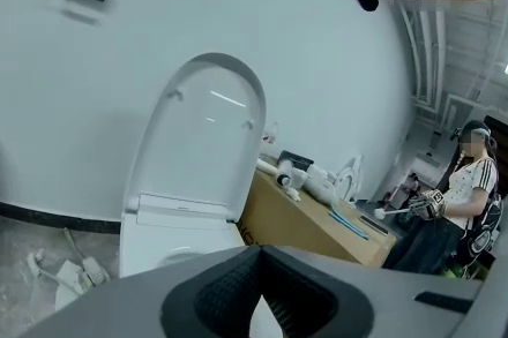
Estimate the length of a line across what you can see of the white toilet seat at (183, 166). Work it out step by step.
Actual size ≈ 38.4 cm
Edge pixels: (135, 158), (252, 179)
Size in pixels = √((252 - 135)² + (179 - 158)²) = 119 px
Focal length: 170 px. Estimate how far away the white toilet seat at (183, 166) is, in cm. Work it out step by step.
Distance = focal length × actual size / size in pixels = 170 × 38.4 / 119 = 54.9 cm
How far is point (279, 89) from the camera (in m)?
0.902
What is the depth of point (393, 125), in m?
2.105
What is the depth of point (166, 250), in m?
0.403
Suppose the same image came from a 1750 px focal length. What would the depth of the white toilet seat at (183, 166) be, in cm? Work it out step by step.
Distance = focal length × actual size / size in pixels = 1750 × 38.4 / 119 = 564.7 cm
